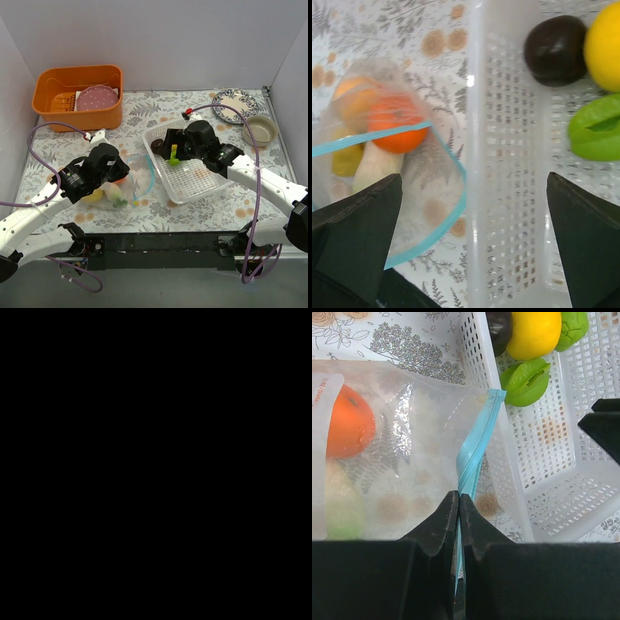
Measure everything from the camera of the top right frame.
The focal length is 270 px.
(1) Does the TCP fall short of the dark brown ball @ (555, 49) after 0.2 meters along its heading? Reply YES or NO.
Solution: NO
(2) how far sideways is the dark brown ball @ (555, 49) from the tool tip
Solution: Estimate: 70 millimeters right.
